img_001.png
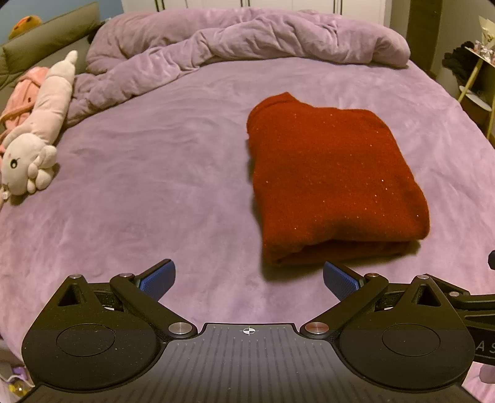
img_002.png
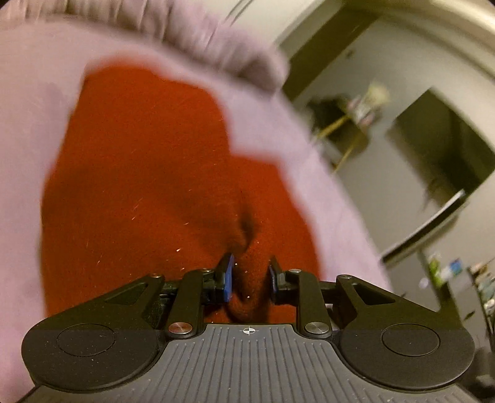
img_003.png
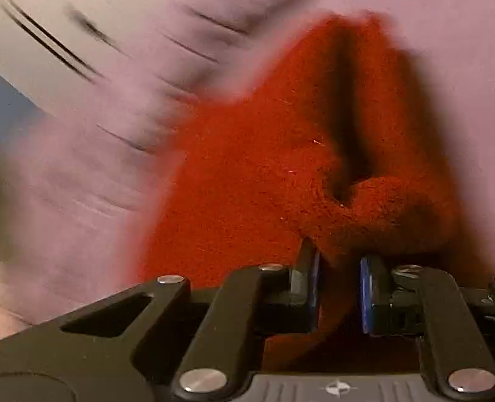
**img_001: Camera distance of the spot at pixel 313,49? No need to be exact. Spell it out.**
Twenty-seven inches

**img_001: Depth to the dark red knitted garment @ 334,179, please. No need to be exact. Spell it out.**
Ten inches

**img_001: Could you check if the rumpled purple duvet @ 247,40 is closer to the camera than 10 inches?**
No

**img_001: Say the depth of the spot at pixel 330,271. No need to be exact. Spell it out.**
Five inches

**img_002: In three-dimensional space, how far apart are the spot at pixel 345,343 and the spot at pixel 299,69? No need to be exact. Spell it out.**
One hundred forty-seven inches

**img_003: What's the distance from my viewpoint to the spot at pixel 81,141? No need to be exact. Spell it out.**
Forty-seven inches

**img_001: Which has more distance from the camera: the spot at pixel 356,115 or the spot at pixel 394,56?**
The spot at pixel 394,56

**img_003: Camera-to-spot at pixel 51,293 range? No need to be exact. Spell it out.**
Thirty-six inches

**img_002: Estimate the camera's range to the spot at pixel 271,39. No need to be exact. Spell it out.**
Sixty-four inches

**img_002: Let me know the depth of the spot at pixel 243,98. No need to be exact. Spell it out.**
Twenty-four inches

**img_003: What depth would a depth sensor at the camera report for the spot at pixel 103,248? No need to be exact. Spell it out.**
Thirty-five inches

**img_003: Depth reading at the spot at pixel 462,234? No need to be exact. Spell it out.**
Eight inches

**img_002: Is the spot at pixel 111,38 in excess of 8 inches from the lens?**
Yes

